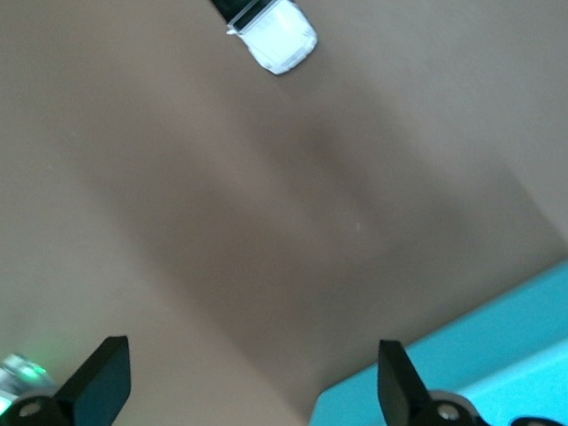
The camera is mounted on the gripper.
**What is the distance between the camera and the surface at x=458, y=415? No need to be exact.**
About 10 centimeters from the camera.

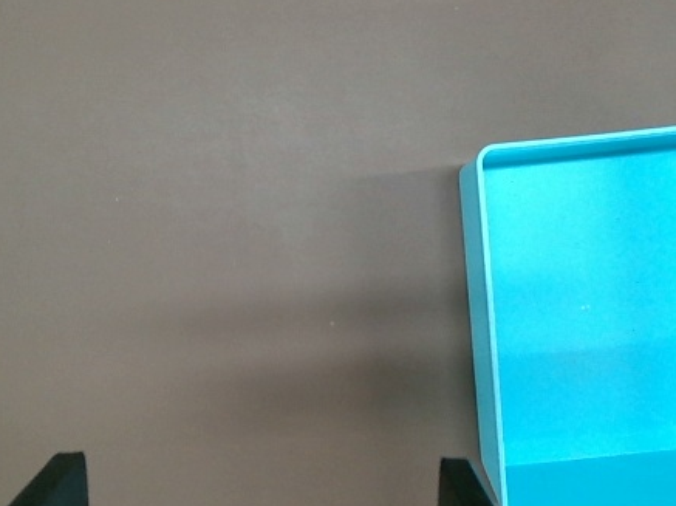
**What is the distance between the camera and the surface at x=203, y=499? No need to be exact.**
About 59 centimeters from the camera.

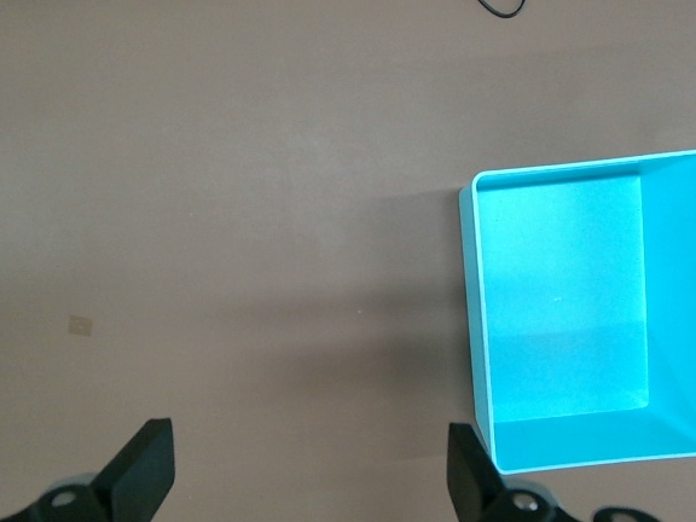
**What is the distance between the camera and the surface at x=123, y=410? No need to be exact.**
About 59 centimeters from the camera.

